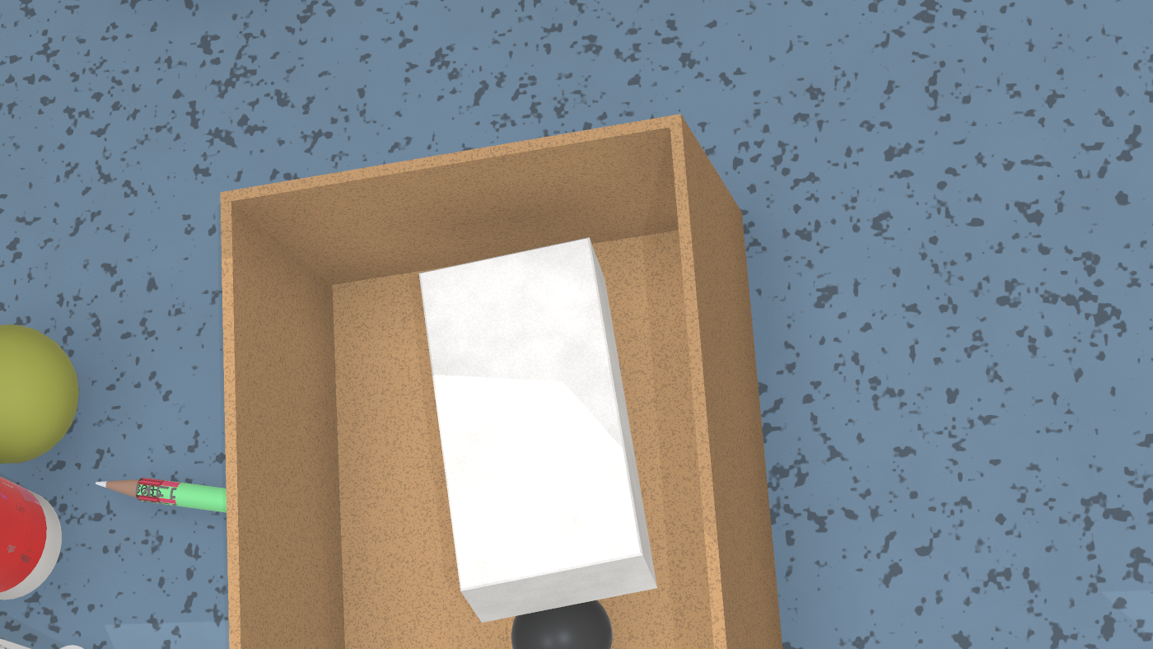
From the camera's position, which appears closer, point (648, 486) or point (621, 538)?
point (621, 538)

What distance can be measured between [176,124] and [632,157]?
282 mm

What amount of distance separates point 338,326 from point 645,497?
171 mm

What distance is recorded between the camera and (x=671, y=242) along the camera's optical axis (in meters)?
1.065

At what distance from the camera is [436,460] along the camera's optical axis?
1066mm

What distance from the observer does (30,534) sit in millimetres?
1080

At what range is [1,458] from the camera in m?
1.090

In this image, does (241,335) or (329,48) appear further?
(329,48)

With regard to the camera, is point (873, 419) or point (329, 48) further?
point (329, 48)

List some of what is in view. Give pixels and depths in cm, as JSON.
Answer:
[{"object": "box", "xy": [534, 432], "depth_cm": 97.5}]

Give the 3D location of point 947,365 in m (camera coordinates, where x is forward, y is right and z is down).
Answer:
(1.018, 0.159, 0.017)

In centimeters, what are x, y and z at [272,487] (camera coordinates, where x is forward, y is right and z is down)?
(99.5, -12.8, 6.8)

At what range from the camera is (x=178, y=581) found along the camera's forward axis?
108.6cm

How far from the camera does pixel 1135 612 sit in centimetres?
96.7

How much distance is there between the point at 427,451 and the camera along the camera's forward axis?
3.504 ft

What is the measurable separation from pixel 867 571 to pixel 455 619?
0.598ft

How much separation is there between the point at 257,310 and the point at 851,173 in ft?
0.884

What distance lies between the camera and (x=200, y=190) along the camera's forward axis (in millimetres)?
1142
